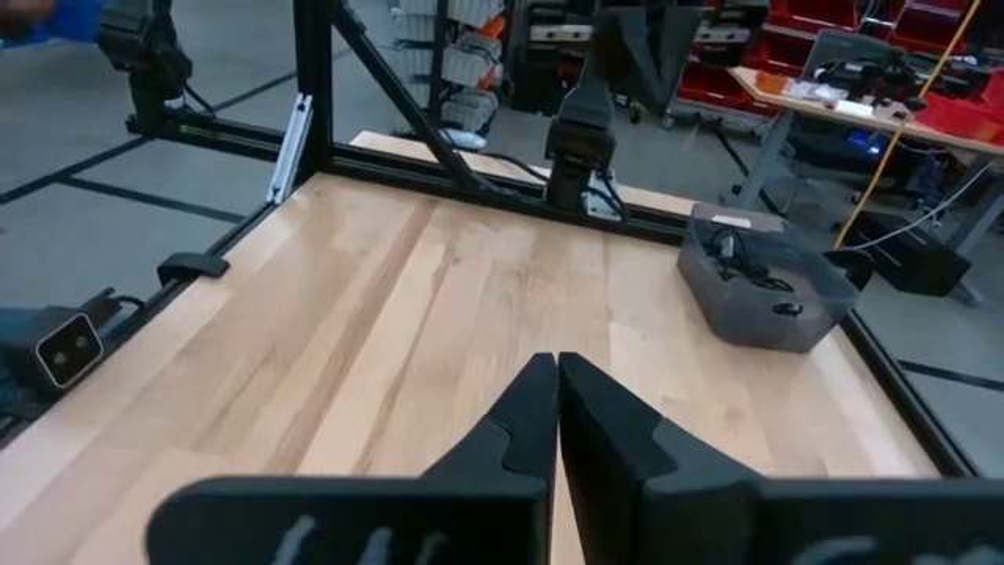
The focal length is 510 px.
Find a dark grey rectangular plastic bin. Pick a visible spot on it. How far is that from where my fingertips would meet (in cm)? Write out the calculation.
Where the fingertips would meet: at (552, 371), depth: about 10.9 cm
Dark grey rectangular plastic bin: at (744, 308), depth: about 52.6 cm
Ahead = object depth - fingertip depth = 52.6 - 10.9 = 41.7 cm
Right of the fingertips: about 24.0 cm
Down from the fingertips: about 0.6 cm
Straight-line distance = sqrt(ahead^2 + right^2 + down^2) = sqrt(41.7^2 + 24.0^2 + 0.6^2) = 48.1 cm
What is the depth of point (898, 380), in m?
0.52
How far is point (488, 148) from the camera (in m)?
2.90
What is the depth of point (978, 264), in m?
2.90
